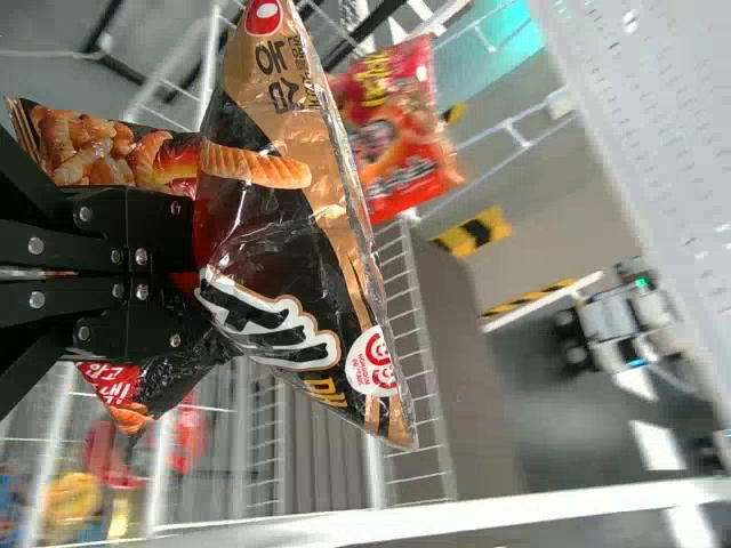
**What's the distance from my viewpoint to the point at (629,118) in mm? Roughly is fine. Digits only.**
441

**How far into the scene is the point at (540,83), counting from the camera in mm? Roughly is fine. Digits only.**
1756

**The point at (696,204) or the point at (353,97), farther from camera?**
point at (353,97)

**distance camera the point at (472,496)
(Unit: mm) Roughly is fine. Digits only.**
950

**Tell which is farther away: the point at (496,476) or the point at (649,45).**
point at (496,476)

**How distant is the point at (696,204) from the point at (649,45) in mm? Roughly is fine. Digits only.**
191

